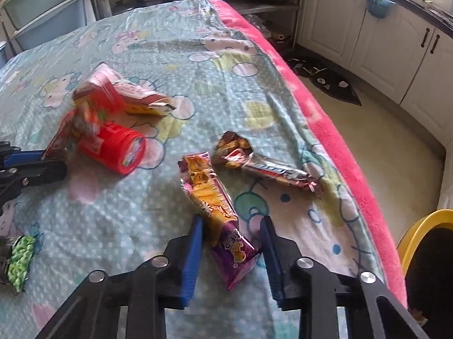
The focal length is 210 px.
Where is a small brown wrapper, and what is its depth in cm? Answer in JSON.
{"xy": [234, 152], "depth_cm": 14.7}
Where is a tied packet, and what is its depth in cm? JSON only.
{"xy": [234, 254], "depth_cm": 10.3}
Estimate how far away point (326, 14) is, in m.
0.98
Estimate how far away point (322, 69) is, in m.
1.23
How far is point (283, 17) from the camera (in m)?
1.17
